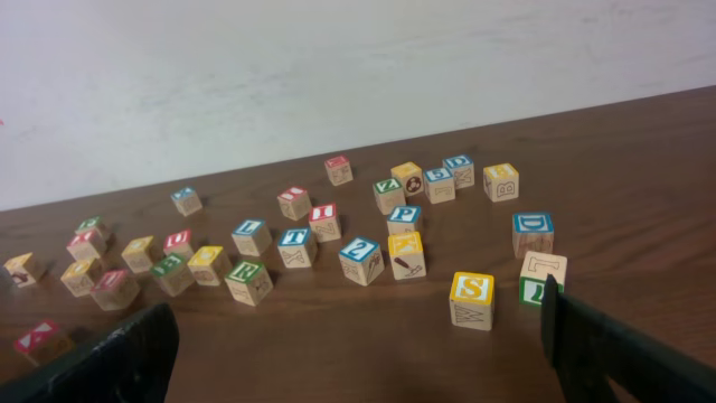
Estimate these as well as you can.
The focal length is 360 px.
Side to side, the width of the block near (473, 286) is about 1.2 inches.
